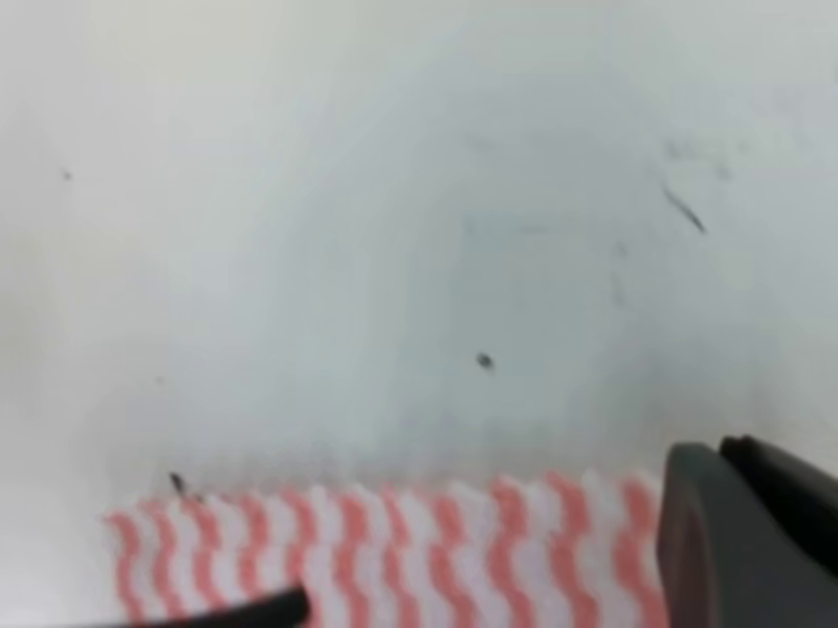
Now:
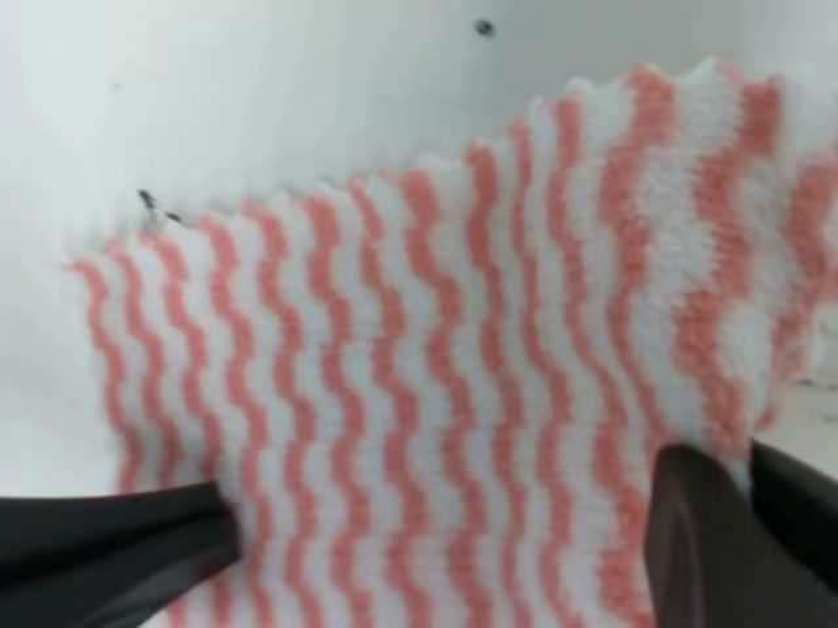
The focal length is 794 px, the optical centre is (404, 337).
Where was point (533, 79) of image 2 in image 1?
[525, 400]
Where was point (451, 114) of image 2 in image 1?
[454, 421]
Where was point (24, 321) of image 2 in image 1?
[34, 577]
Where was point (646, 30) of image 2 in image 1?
[617, 371]
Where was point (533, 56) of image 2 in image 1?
[525, 382]
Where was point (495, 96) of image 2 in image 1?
[493, 410]
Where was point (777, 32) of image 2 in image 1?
[724, 383]
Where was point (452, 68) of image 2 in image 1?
[456, 384]
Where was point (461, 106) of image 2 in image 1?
[463, 416]
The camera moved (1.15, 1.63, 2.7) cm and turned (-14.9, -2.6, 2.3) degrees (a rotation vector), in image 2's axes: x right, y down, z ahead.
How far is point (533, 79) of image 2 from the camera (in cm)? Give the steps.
Same point in image 1: (525, 400)
Lens distortion: small
Corrected for the turn = (525, 400) rotated by (14.9, 2.6, -2.3) degrees = (563, 186)
Shift in y = 186 - 79 = 107 px
Pixels from centre = 186 - 337 = -151 px
Depth = (focal length × move down - pixels from centre × move ahead) / shift = (794 × 1.63 - (-151) × 2.7) / 107 = (1294.22 - (-407.7)) / 107 = 1701.92 / 107 = 15.9 cm
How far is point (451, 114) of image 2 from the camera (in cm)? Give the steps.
Same point in image 1: (454, 421)
Lens distortion: small
Corrected for the turn = (454, 421) rotated by (14.9, 2.6, -2.3) degrees = (490, 210)
Shift in y = 210 - 114 = 96 px
Pixels from centre = 210 - 337 = -127 px
Depth = (focal length × move down - pixels from centre × move ahead) / shift = (794 × 1.63 - (-127) × 2.7) / 96 = (1294.22 - (-342.9)) / 96 = 1637.12 / 96 = 17.1 cm
